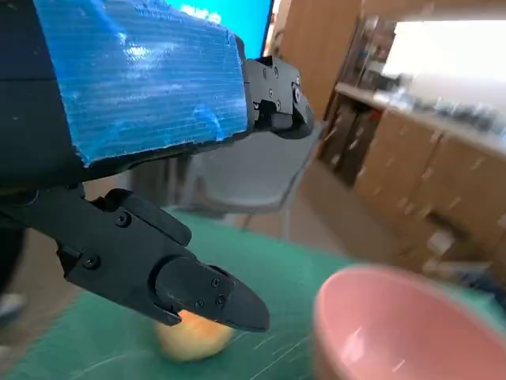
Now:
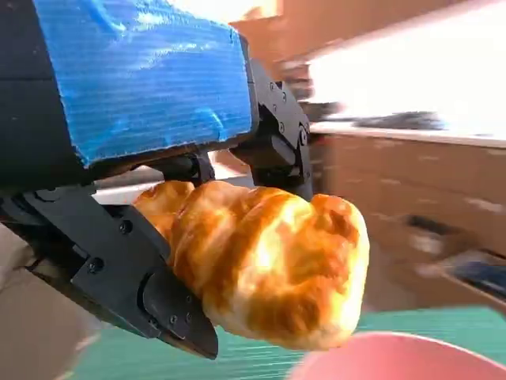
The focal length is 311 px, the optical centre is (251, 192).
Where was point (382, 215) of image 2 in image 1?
[408, 203]
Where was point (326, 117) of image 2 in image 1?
[389, 89]
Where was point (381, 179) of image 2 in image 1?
[421, 168]
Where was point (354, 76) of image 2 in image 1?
[436, 54]
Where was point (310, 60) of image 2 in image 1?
[396, 23]
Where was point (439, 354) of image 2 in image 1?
[441, 305]
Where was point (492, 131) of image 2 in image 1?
out of view
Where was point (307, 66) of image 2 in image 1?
[391, 28]
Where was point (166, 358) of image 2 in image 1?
[213, 245]
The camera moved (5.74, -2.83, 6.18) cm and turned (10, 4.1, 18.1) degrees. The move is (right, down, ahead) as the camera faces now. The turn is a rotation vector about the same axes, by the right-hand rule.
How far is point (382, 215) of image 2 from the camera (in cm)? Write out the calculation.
Match in image 1: (408, 203)
Lens distortion: small
Without the rotation = (408, 203) rotated by (-10, -4.1, -18.1) degrees = (387, 211)
Shift in x = 387 − 382 = 5 px, too small to triangulate
Depth ≈ 191.1 cm
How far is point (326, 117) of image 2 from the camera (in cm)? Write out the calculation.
Match in image 1: (389, 89)
Lens distortion: small
Without the rotation = (389, 89) rotated by (-10, -4.1, -18.1) degrees = (330, 116)
Shift in x = 330 − 326 = 4 px, too small to triangulate
Depth ≈ 237.1 cm
